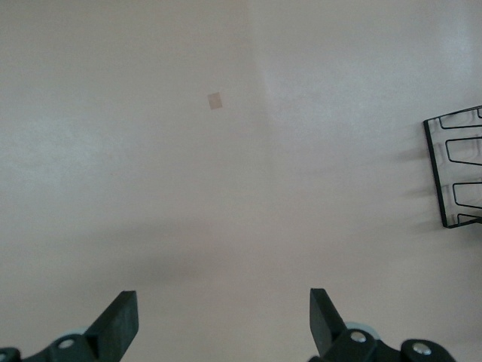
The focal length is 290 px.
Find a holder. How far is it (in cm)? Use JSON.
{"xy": [456, 170], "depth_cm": 58.5}
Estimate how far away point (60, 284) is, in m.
0.599
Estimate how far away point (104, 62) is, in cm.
56.0
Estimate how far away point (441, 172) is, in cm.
58.6
